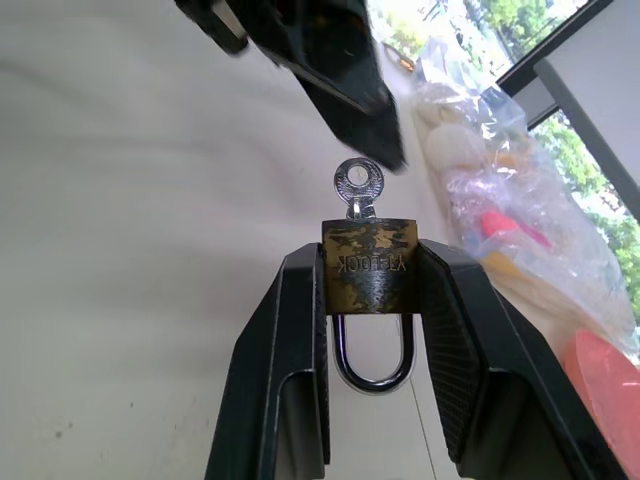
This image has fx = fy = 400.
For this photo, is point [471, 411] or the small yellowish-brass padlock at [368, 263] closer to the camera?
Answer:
Point [471, 411]
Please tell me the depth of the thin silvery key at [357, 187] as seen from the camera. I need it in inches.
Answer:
4.2 in
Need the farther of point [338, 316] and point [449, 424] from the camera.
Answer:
Point [338, 316]
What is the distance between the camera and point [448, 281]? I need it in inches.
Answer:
2.9 in
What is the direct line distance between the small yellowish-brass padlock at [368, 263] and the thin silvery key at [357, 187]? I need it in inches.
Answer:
0.9 in
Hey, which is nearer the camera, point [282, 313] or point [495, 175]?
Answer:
Point [282, 313]
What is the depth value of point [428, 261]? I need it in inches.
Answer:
3.4 in
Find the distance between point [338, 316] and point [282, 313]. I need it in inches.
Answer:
1.3 in
